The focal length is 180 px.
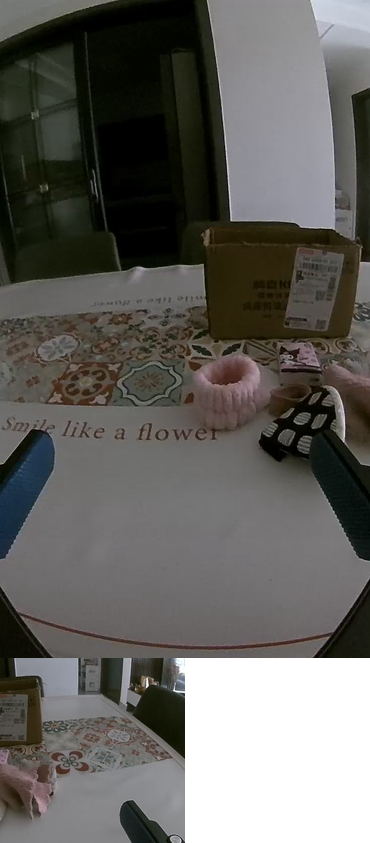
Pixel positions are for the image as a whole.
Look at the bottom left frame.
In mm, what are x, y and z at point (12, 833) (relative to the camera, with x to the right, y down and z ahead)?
(-118, 131, 235)

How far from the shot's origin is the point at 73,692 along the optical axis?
1.701m

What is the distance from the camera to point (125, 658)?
2.639m

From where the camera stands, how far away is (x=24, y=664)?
1376 millimetres

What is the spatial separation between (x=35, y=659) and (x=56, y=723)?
3.773 ft

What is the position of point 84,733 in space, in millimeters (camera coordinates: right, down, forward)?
(-24, -50, 532)

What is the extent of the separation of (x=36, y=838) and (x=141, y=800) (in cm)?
20.5

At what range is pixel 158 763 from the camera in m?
0.444

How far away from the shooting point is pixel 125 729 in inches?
23.18

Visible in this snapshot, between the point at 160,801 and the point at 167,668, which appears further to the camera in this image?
the point at 167,668

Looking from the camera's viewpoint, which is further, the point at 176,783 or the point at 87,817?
the point at 176,783

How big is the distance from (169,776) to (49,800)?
0.286m

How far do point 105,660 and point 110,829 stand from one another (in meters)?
3.762

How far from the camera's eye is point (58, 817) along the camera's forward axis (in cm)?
27.8

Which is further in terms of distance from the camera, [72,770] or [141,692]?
[141,692]

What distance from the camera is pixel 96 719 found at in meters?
0.638

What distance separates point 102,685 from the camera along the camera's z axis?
12.269ft
